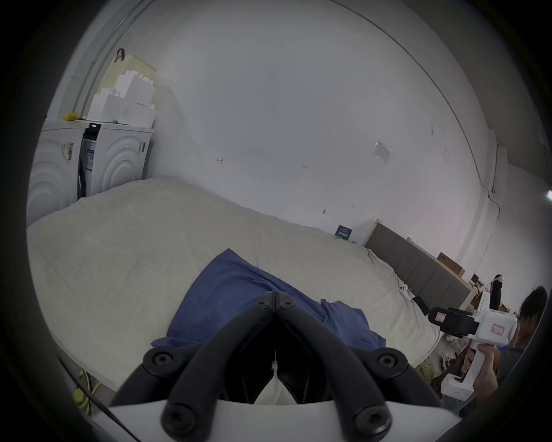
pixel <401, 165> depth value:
53.9 in.
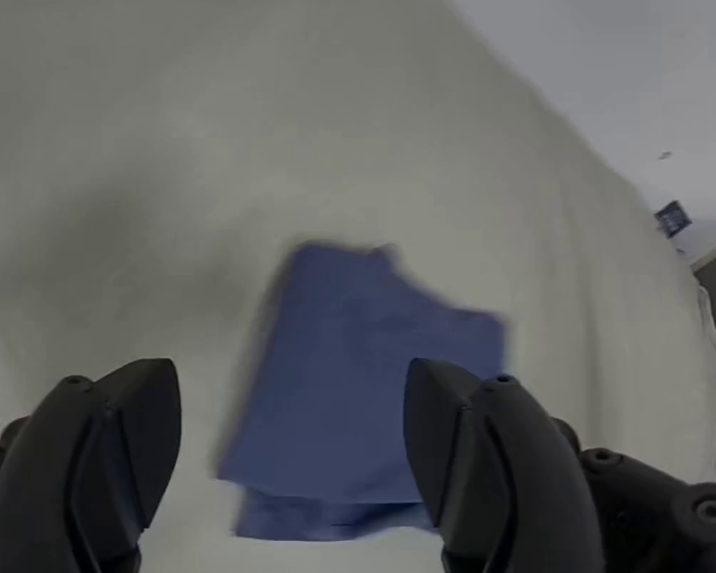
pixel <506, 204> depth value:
21.2 in.
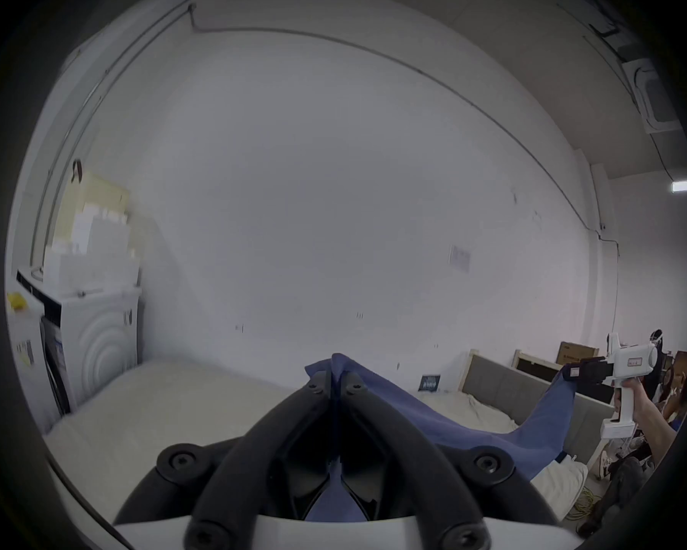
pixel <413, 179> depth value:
52.1 in.
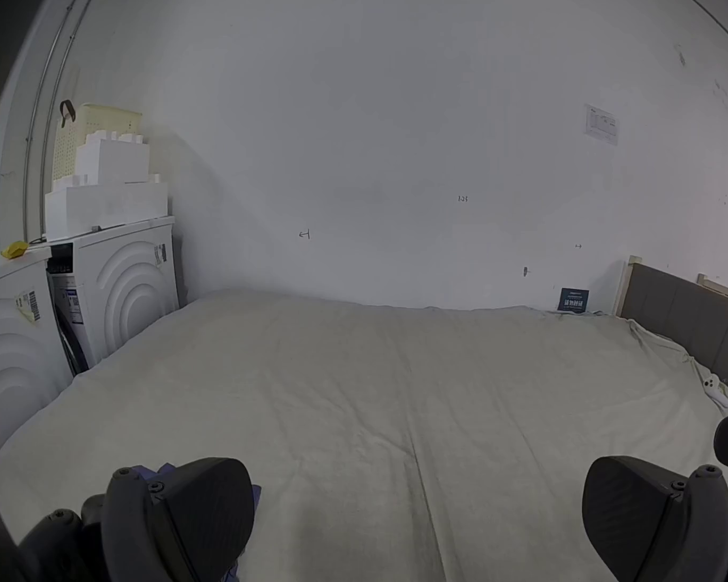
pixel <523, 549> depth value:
10.3 in.
